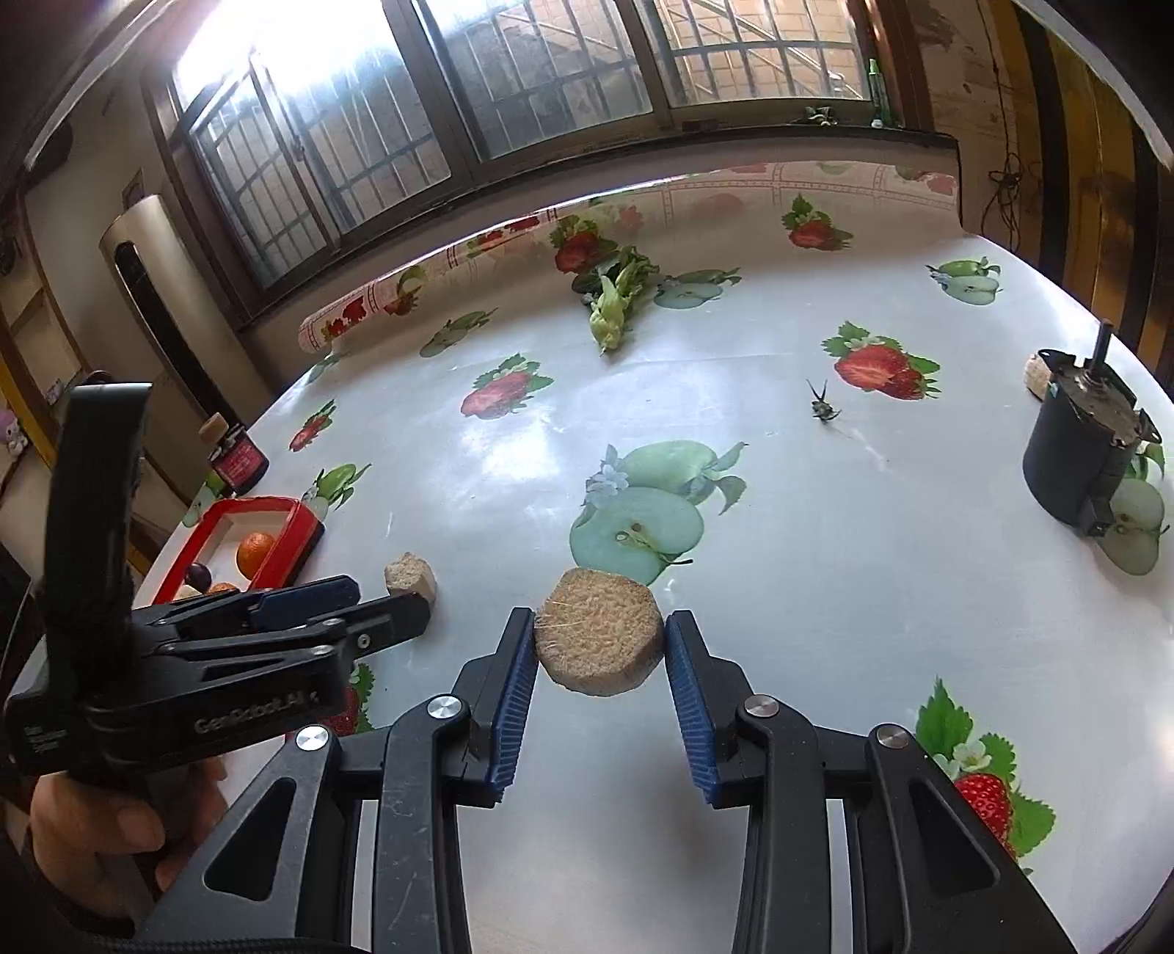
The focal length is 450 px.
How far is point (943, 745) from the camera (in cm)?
10.1
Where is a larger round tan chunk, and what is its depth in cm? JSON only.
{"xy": [596, 630], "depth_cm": 11.4}
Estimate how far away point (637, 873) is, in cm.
10.8
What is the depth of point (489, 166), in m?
1.07
